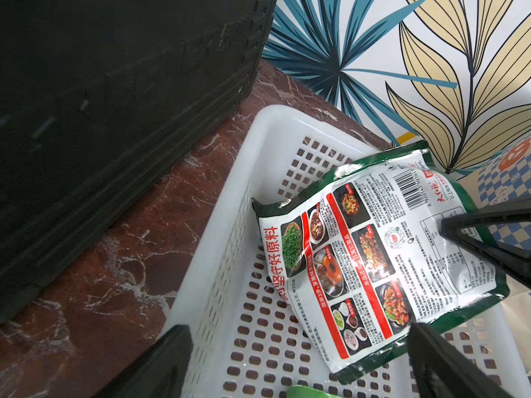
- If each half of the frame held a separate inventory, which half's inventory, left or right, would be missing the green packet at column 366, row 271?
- Left
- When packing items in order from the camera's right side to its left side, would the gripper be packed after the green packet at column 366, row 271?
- Yes
